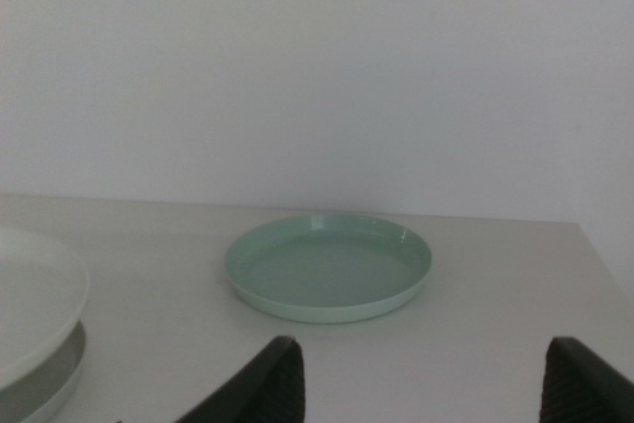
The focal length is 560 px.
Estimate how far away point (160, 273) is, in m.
0.513
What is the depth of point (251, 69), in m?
0.592
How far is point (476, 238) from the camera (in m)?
0.612
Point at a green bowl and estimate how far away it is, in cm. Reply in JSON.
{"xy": [321, 268], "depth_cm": 52.9}
